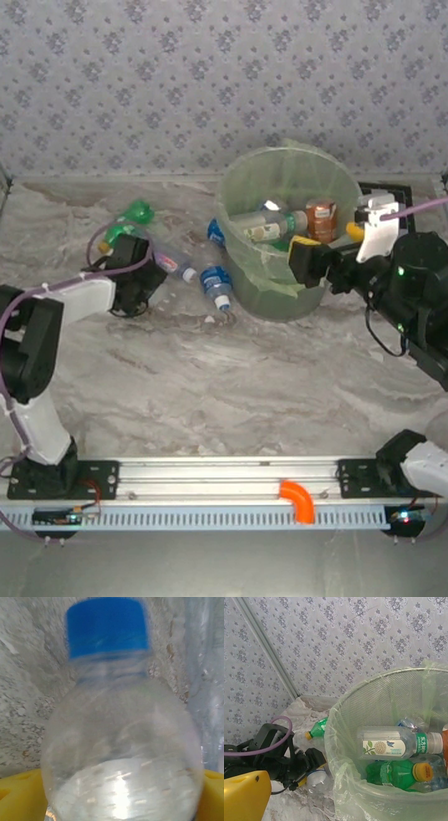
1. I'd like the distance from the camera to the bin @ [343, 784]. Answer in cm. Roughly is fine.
About 21 centimeters.
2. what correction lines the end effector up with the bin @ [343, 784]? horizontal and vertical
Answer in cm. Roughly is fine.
Roughly 2 centimeters left and 10 centimeters down.
